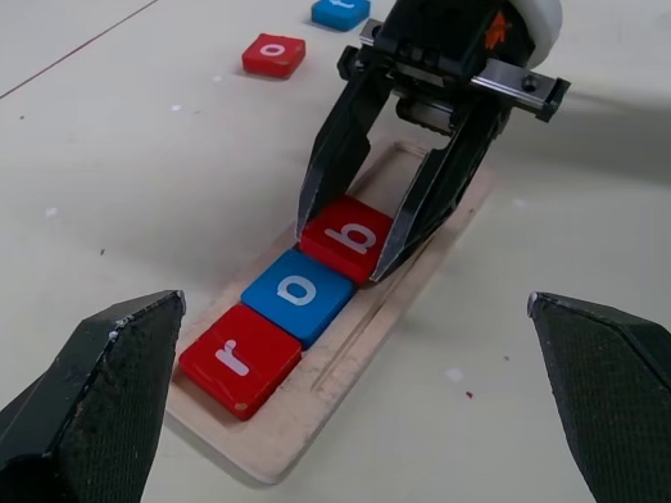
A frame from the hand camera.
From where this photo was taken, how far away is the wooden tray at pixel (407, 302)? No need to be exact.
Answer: 0.18 m or so.
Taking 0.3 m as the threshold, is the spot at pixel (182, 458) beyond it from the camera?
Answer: No.
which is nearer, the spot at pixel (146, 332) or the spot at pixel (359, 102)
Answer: The spot at pixel (146, 332), I think.
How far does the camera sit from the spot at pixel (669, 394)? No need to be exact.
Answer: It's 0.07 m away.
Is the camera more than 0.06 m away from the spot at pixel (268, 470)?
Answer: Yes.
